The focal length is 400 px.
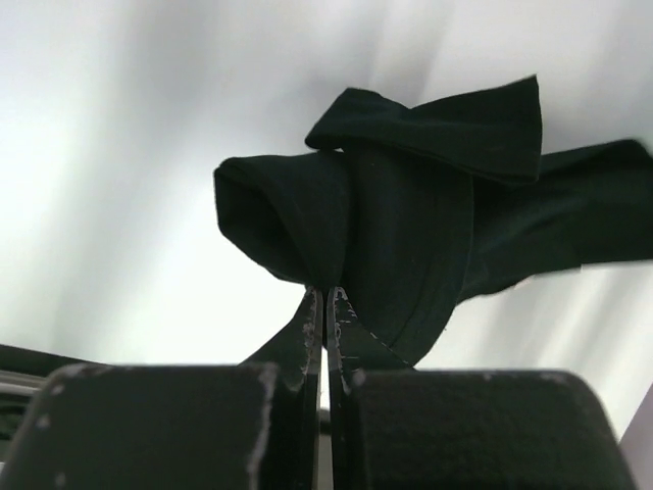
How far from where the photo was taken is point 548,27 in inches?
18.53

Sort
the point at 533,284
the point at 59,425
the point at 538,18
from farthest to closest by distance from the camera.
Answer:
the point at 533,284 → the point at 538,18 → the point at 59,425

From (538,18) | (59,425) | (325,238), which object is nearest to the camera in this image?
(59,425)

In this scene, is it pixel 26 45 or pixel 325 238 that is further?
pixel 26 45

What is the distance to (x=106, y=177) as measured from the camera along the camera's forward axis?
0.37 meters

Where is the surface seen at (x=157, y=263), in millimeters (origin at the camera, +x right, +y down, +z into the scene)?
(-176, 16, 406)

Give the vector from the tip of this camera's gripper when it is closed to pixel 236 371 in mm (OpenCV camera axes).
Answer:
(-6, -7, -116)

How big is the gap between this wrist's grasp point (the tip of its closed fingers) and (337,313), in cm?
3.7

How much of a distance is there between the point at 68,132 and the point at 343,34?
0.906 feet

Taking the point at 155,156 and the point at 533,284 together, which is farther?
the point at 533,284

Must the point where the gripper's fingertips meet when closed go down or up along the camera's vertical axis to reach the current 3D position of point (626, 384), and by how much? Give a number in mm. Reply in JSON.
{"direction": "down", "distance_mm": 225}

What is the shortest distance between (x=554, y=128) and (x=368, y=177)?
462 mm

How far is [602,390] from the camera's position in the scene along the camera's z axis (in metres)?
0.69

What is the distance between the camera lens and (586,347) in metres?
0.65

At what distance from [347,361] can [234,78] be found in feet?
1.21

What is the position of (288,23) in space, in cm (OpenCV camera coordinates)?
(-4.1, -21.7, 38.4)

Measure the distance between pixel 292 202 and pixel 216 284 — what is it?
1.031ft

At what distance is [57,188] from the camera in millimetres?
361

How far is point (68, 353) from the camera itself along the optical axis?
404 millimetres

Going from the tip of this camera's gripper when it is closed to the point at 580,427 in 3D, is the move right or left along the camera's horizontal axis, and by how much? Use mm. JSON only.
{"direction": "right", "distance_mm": 21}

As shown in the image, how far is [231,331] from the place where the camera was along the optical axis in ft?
1.47

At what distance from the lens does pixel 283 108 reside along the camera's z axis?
1.323 feet

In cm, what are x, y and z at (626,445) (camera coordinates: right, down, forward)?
(58.0, 38.5, 77.2)

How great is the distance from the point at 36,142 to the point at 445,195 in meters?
0.36

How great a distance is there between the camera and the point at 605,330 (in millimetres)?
649

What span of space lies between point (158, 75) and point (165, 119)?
3.9 cm

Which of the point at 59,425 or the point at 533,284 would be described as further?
the point at 533,284
